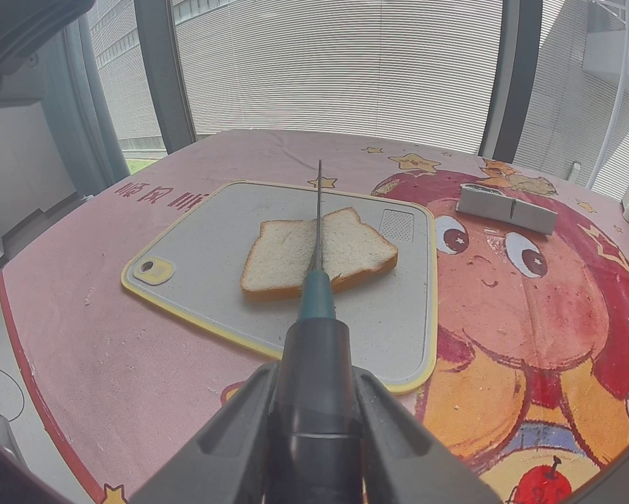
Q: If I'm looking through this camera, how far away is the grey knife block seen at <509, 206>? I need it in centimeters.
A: 21.5 cm
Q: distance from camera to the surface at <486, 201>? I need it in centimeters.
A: 22.4 cm
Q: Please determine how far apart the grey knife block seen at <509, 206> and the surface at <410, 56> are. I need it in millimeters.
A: 721 mm
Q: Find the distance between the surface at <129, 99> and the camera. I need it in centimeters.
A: 123.0 cm
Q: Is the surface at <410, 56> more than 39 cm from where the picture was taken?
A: yes
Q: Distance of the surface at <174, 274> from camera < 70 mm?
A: no
